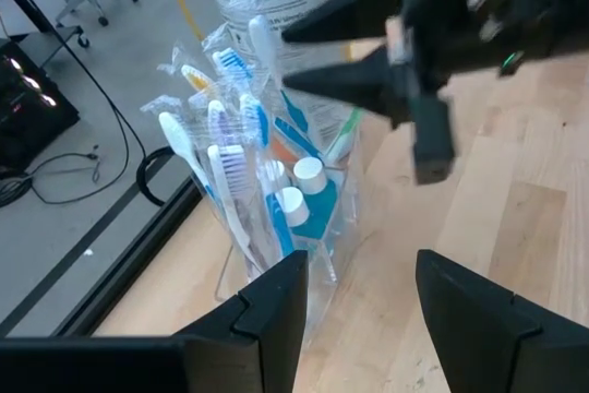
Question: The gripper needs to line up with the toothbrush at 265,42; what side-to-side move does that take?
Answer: For the toothbrush at 265,42: 2.2 inches left.

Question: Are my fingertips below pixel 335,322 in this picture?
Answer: No.

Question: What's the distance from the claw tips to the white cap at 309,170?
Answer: Roughly 6.4 inches.

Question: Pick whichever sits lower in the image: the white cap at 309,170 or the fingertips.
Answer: In the image, the fingertips appear lower than the white cap at 309,170.

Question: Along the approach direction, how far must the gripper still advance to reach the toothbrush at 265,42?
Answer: Approximately 7.2 inches.

